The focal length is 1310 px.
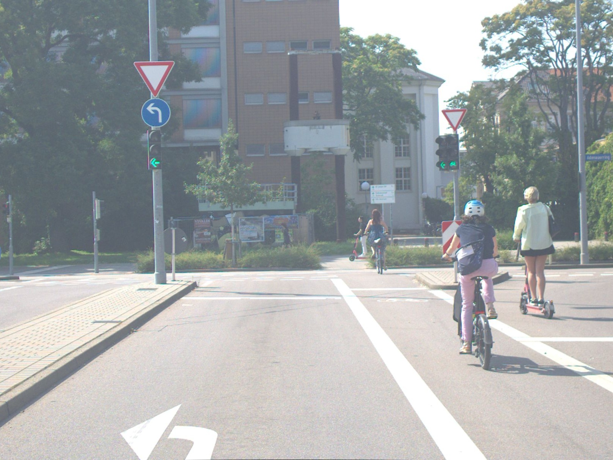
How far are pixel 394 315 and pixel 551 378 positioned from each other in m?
7.60

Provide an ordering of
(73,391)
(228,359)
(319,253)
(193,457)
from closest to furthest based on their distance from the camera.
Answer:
(193,457) → (73,391) → (228,359) → (319,253)

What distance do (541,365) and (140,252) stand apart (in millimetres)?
51620

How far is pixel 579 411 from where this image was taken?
10284 millimetres

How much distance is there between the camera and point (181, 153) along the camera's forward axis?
246 feet

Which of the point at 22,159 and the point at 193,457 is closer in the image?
the point at 193,457

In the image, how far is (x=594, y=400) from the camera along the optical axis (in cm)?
1086

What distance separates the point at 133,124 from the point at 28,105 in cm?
542

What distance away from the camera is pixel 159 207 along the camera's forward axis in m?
72.5

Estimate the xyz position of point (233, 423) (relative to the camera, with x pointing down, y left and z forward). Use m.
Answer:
(1.41, 0.53, 9.63)

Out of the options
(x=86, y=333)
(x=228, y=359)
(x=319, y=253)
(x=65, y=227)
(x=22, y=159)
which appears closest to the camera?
(x=228, y=359)

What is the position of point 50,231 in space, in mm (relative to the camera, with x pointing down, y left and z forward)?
(76, 14960, 76471)

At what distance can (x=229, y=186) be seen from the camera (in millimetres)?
55424

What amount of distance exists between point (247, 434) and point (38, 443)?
146cm

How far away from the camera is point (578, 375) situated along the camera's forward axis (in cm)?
1240

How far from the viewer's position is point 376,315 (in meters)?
19.8

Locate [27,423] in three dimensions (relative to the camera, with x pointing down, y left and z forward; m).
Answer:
(1.40, 2.03, 9.52)

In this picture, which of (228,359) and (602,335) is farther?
(602,335)

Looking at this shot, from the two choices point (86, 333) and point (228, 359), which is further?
point (86, 333)

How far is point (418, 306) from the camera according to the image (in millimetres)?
21471

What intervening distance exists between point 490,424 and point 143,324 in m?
8.17

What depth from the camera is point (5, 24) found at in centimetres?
6300

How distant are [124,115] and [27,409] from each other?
190 ft
